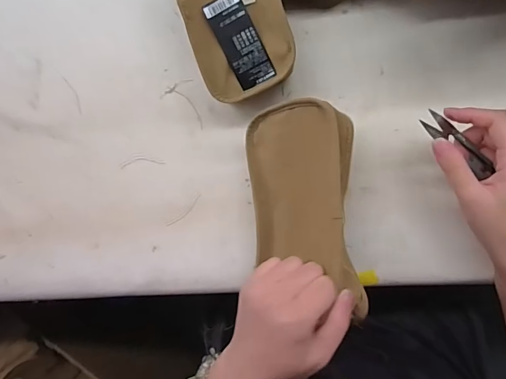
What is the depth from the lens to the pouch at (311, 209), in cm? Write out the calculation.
Edges: (337, 109), (354, 319)
True span parallel to the image plane: about 17.8 cm
Span in the image = sqrt((354 - 337)^2 + (319 - 109)^2) = 211 px
Focal length: about 390 px
Depth = focal length * true span / span in the image = 390 * 17.8 / 211 = 32.9 cm
